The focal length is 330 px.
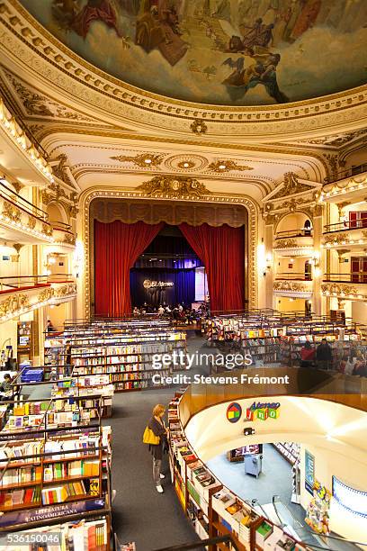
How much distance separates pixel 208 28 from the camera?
28.3 feet

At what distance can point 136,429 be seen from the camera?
5738mm

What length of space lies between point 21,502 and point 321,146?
37.6 feet

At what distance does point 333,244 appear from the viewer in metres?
11.0

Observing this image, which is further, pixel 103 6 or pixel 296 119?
pixel 296 119

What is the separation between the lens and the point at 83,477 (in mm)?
3721

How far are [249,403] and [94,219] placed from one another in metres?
9.31

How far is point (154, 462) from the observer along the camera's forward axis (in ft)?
14.3

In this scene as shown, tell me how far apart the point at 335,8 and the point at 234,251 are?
30.1 feet

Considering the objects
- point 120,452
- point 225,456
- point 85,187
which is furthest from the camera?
point 85,187

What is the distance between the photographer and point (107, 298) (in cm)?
1380

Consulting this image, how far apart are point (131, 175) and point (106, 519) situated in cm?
1146

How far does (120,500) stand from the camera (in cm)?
397

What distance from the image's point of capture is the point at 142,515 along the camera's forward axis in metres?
3.73

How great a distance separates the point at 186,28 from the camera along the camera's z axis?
8492mm

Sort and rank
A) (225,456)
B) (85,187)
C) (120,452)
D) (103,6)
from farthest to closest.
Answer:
(85,187) → (225,456) → (103,6) → (120,452)

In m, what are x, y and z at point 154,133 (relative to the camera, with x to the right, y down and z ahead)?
(-0.84, -4.07, 9.61)

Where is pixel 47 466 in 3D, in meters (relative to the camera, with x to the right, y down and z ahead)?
(-1.51, 2.12, 3.71)

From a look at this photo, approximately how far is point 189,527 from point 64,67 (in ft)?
27.7

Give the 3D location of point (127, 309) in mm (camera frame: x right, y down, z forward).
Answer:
(-2349, 1409, 13977)

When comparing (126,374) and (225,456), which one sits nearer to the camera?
(126,374)

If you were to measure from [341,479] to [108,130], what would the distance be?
11165 mm
